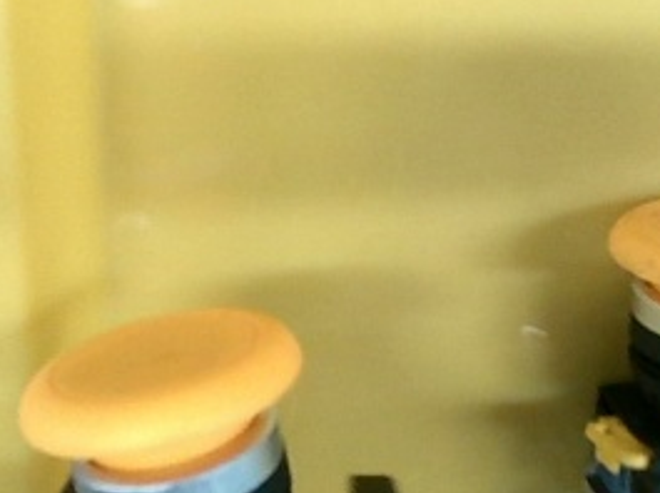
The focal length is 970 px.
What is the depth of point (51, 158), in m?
0.166
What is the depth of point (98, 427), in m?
0.126
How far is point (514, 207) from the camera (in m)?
0.192
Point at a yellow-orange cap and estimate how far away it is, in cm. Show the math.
Pixel: (158, 397)
Edge pixels: (22, 432), (300, 363)
Apparent size = √((300 - 22)² + (432 - 363)²) = 286 px
True size ≈ 3.9 cm
Distance = focal length × true size / apparent size = 970 × 3.9 / 286 = 13.2 cm
